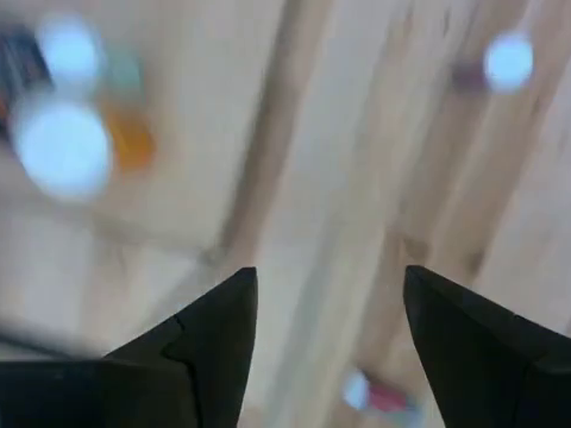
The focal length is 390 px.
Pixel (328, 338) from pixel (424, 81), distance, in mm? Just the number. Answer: 215
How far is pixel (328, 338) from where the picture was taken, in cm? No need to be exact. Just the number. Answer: 32
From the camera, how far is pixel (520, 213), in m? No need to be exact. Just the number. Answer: 0.29
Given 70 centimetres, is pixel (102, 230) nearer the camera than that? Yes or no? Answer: Yes
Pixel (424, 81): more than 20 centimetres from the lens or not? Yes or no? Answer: Yes
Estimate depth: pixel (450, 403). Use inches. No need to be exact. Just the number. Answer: 3
